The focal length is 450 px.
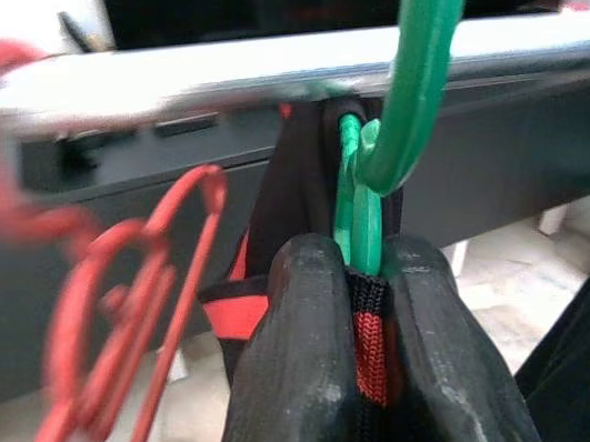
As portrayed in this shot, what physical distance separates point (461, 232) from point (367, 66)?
84.2cm

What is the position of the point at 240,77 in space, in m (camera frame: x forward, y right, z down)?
(0.117, -0.014, -0.037)

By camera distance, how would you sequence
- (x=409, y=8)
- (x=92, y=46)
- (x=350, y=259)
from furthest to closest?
(x=92, y=46) > (x=350, y=259) > (x=409, y=8)

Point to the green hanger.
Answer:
[391,113]

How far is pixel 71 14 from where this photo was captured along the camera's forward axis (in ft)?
2.590

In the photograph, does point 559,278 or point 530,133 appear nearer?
point 530,133

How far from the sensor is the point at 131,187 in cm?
56.6

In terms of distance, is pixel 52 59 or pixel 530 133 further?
pixel 530 133

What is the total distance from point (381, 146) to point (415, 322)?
0.086 ft

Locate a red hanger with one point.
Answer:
(97, 292)

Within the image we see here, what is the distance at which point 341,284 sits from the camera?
72 mm

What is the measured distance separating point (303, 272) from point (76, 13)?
2.915ft

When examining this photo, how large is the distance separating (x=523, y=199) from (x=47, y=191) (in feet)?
2.790

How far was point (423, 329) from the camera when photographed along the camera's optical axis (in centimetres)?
6.3

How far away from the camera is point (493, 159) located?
2.682ft

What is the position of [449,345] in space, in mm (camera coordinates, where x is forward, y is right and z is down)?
(60, 21, 17)

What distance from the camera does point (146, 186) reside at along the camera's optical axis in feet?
1.868

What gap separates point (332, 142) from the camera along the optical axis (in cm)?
11.9

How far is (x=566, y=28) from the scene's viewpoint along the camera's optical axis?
126mm
